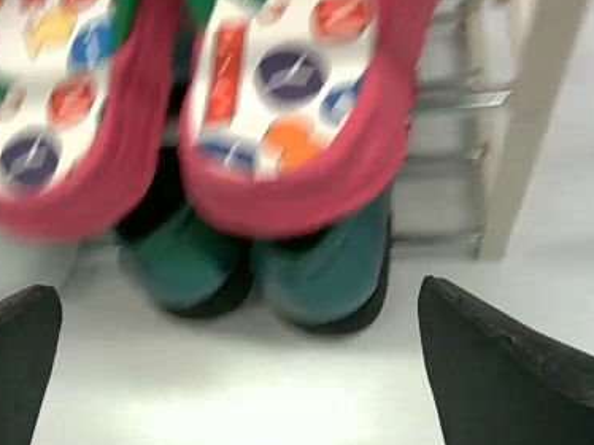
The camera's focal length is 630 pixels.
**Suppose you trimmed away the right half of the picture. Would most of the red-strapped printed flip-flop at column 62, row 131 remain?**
Yes.

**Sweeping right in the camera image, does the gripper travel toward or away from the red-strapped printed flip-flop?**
Away from.

